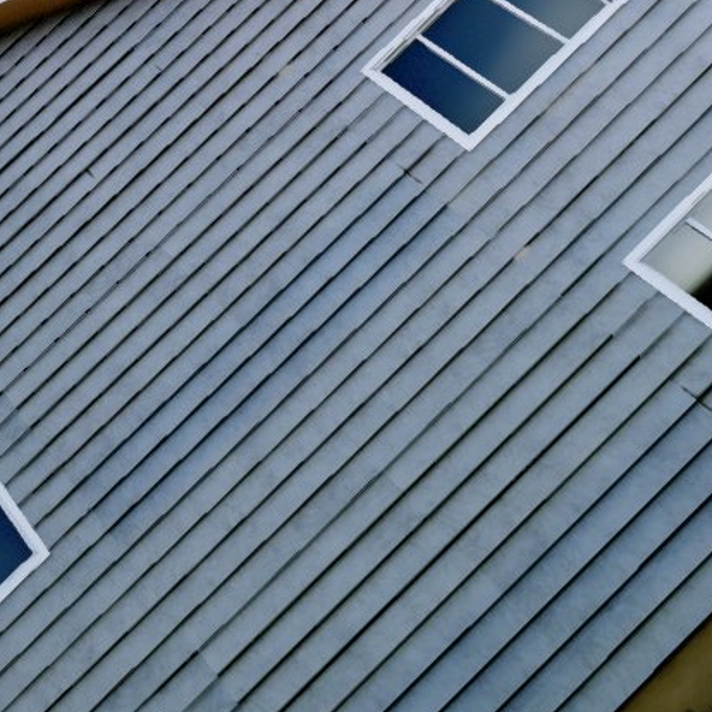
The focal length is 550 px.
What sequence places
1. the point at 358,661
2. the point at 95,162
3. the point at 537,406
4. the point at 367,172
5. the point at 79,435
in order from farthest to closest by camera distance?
the point at 95,162 > the point at 367,172 > the point at 79,435 > the point at 537,406 > the point at 358,661

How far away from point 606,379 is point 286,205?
3109 mm

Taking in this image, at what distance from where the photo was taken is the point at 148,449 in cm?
458

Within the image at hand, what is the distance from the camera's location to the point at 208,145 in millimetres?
5544

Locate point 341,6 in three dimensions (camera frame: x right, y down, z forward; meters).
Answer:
(-0.16, -3.40, 5.85)

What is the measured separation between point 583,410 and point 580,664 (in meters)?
1.80

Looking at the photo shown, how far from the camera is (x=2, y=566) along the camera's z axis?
4468 millimetres

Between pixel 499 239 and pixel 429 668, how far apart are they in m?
3.42

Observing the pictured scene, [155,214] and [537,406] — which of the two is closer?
[537,406]

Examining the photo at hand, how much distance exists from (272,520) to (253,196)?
2968 millimetres

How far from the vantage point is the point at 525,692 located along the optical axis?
3.63 meters

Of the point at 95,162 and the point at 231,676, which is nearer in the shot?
the point at 231,676

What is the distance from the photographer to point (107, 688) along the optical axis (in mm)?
3966

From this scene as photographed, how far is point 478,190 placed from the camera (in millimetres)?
4964

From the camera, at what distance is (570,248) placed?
4681 mm

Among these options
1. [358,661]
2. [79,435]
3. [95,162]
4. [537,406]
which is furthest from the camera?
[95,162]

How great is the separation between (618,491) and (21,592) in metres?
4.83

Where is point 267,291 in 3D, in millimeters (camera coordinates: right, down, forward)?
(-793, -545, 4926)

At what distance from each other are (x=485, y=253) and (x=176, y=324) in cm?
276

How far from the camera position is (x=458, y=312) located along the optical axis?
4.63 meters

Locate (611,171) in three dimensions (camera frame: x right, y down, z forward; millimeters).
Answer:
(2099, -1493, 4855)

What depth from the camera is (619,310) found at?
14.6ft

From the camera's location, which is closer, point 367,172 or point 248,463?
point 248,463
